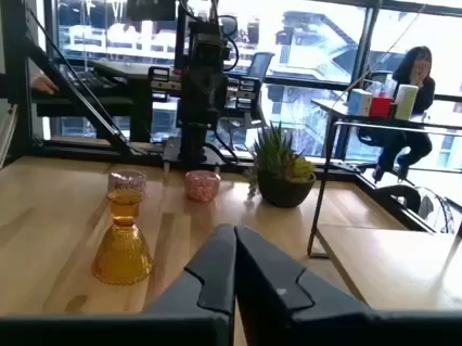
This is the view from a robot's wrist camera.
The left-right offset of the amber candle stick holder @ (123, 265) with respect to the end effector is 3.9 in to the left.
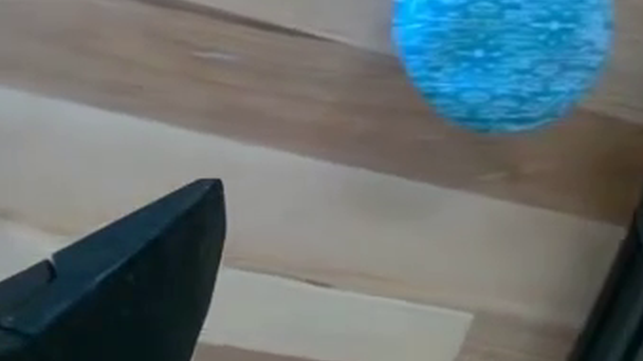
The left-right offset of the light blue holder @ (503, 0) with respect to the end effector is 0.9 in to the right.
